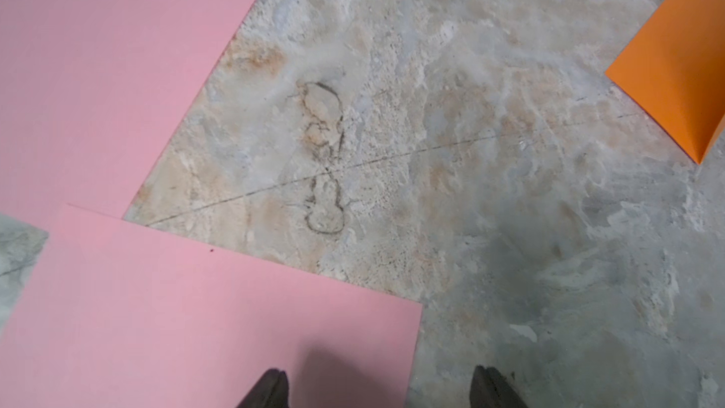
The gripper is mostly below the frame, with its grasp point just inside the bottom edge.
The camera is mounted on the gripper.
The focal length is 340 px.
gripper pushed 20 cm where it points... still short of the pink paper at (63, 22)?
No

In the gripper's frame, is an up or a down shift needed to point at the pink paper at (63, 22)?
Shift up.

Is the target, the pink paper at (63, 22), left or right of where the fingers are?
Should be left.

